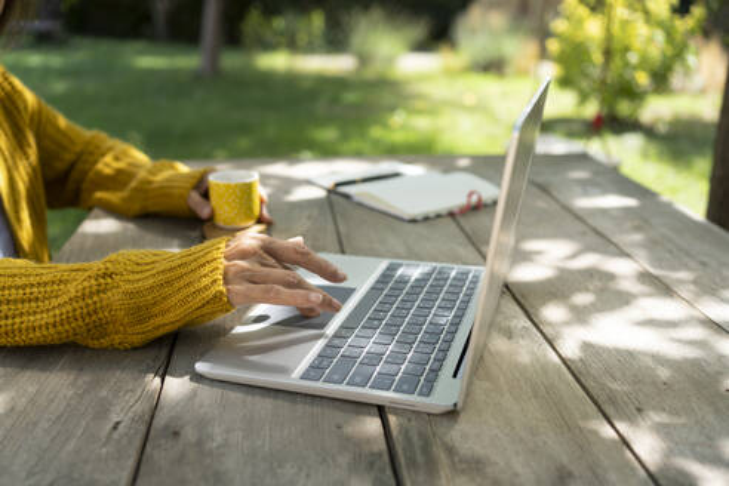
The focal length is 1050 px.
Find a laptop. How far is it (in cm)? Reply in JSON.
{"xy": [388, 317], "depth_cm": 109.7}
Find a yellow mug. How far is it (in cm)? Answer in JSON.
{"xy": [234, 199], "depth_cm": 137.0}
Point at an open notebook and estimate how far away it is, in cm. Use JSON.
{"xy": [412, 190], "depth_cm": 153.0}
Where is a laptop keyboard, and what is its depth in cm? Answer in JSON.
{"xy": [399, 329], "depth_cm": 107.1}
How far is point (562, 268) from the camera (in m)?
1.270
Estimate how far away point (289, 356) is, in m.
1.024
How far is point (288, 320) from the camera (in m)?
1.089
